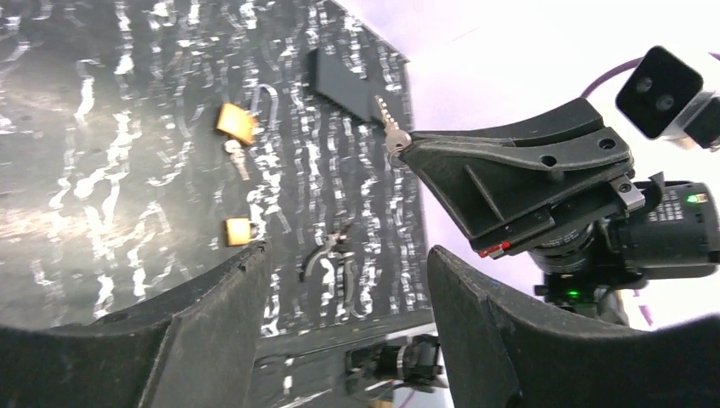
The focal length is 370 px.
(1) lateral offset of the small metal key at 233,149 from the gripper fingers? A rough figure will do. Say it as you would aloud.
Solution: Left seventeen centimetres
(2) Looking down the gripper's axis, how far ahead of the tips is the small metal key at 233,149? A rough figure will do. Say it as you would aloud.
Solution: Thirty-three centimetres
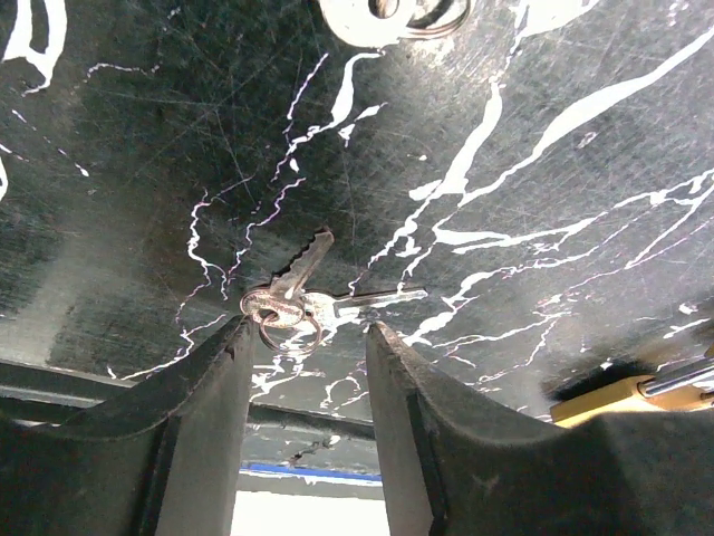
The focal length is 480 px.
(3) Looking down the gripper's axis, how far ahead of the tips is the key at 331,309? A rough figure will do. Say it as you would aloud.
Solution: One centimetre
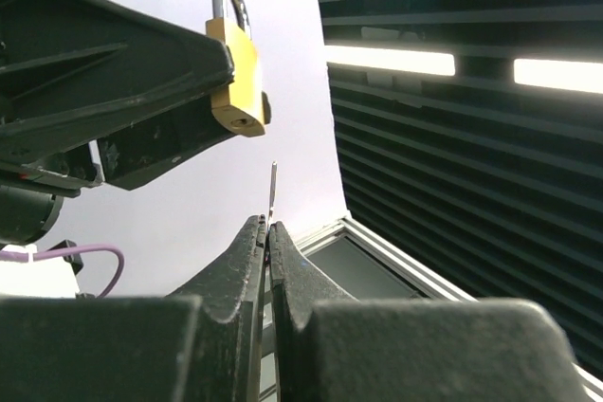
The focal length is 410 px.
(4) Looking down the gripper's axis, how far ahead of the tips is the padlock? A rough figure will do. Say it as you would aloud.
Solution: Two centimetres
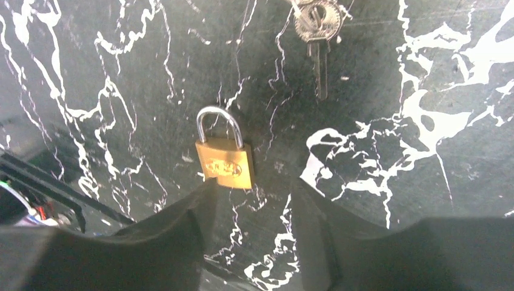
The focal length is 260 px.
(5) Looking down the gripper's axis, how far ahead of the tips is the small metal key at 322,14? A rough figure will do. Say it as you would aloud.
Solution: Three centimetres
